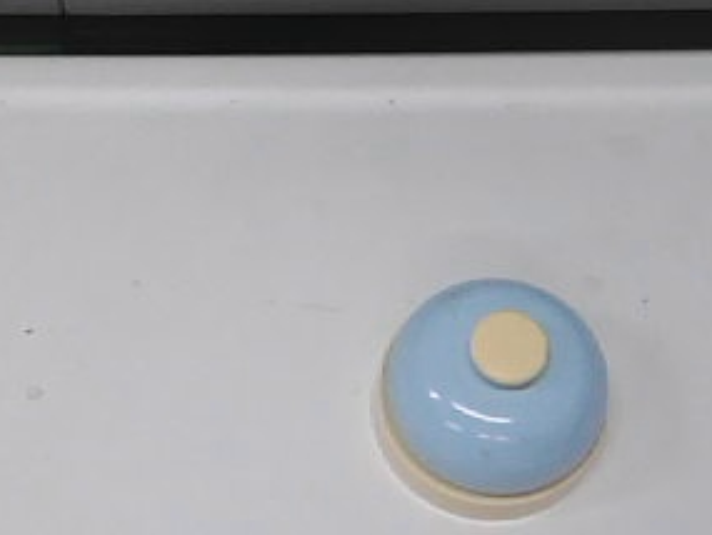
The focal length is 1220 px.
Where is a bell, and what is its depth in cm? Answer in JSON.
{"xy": [498, 393], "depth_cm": 30.8}
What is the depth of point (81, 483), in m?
0.33
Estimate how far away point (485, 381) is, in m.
0.31
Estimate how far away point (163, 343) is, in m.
0.35
